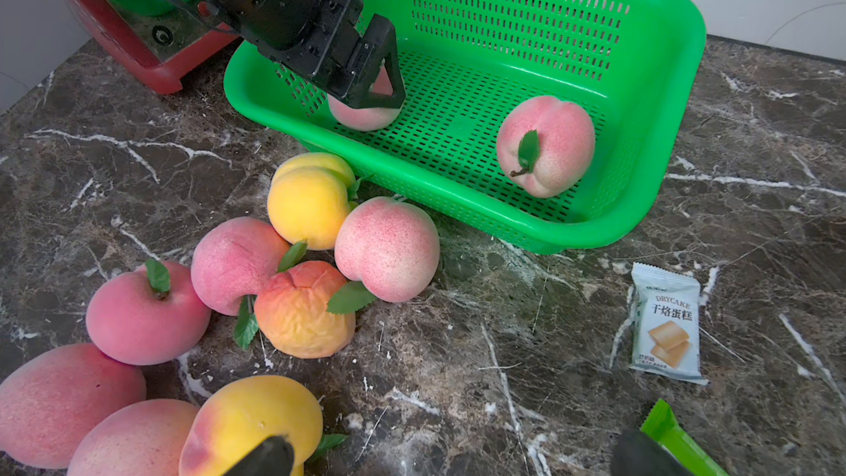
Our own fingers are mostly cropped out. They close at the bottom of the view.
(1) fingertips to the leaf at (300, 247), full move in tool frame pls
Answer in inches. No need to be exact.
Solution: 5 in to the left, then 1 in down, then 7 in forward
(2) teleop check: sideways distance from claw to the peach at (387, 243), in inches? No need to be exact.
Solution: 2 in to the left
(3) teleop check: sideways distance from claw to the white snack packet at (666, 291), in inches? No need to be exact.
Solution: 7 in to the right
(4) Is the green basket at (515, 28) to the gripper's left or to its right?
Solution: right
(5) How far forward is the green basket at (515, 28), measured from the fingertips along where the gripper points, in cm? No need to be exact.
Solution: 38 cm
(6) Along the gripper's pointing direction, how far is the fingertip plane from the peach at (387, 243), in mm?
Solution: 160 mm
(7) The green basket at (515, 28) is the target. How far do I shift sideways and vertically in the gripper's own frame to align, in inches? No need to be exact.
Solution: 2 in to the right, then 5 in up
